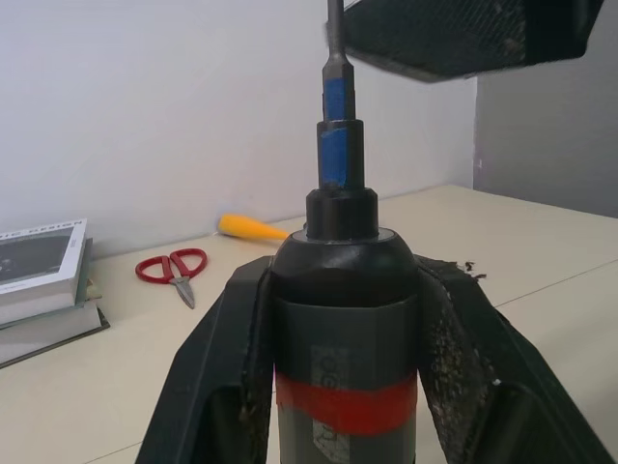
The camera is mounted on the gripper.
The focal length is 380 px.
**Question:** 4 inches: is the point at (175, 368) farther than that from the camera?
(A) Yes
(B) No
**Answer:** B

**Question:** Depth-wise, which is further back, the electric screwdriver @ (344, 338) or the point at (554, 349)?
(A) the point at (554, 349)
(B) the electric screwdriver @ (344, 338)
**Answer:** A

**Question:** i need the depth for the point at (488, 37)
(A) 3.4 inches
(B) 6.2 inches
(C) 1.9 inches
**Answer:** A

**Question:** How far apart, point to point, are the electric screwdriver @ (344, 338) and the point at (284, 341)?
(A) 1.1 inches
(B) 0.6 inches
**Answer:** B

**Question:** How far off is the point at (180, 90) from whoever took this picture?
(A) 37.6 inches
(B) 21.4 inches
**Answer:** B

